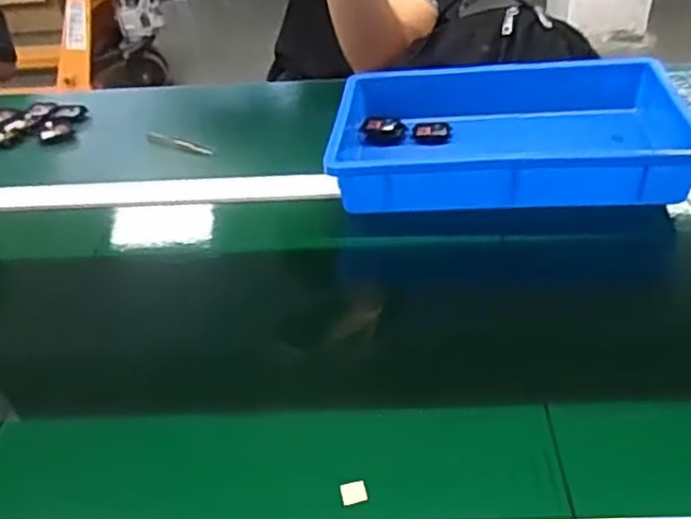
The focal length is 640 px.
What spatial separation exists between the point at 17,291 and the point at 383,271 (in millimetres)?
770

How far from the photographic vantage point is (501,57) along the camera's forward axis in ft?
2.74

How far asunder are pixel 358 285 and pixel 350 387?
0.23 meters

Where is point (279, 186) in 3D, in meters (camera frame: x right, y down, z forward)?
(-0.090, -0.100, 0.933)

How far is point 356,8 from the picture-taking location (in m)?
0.84

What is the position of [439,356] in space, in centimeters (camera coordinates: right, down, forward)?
(17.2, 17.8, 114.5)

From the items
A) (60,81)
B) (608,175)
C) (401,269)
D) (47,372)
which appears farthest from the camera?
(60,81)

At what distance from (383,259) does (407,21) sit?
361mm

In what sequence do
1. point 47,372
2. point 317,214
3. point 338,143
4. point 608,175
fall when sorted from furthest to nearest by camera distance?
point 47,372 > point 317,214 > point 338,143 > point 608,175

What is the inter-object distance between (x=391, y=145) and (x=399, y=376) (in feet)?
1.74

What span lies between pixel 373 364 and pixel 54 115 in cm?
64.1

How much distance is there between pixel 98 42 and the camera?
2.67 m

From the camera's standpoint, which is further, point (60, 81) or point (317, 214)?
point (60, 81)

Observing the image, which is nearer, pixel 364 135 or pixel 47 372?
pixel 364 135

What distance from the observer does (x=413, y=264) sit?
42.78 inches

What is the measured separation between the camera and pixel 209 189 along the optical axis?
3.006 feet

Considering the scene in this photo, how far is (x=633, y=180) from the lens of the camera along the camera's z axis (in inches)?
23.93

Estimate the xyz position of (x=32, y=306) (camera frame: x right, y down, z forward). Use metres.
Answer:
(-0.630, 0.101, 1.351)

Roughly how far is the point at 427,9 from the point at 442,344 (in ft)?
1.77

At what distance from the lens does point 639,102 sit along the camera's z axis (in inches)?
31.01

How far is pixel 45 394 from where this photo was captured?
4.411 ft

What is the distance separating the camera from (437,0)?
0.96 metres

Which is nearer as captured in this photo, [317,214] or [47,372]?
[317,214]
